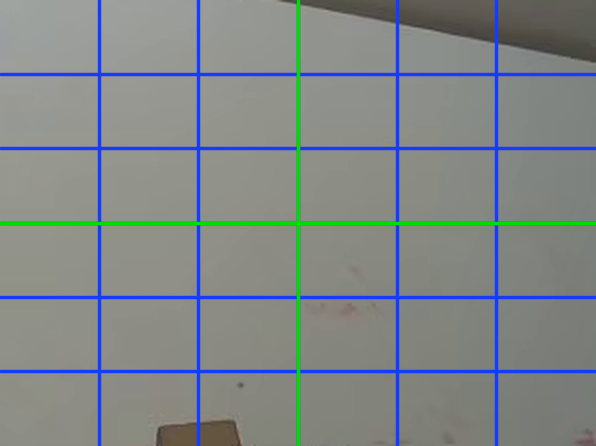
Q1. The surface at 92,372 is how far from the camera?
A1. 22.1 centimetres

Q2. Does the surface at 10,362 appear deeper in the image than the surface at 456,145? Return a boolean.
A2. false

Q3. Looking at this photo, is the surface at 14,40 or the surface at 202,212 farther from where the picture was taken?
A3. the surface at 14,40

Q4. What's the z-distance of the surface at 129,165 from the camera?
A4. 28.3 centimetres

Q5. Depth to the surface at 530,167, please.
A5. 32.8 centimetres

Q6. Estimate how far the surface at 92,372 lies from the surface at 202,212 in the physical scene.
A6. 7.7 centimetres

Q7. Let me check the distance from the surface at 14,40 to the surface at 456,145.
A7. 18.8 centimetres

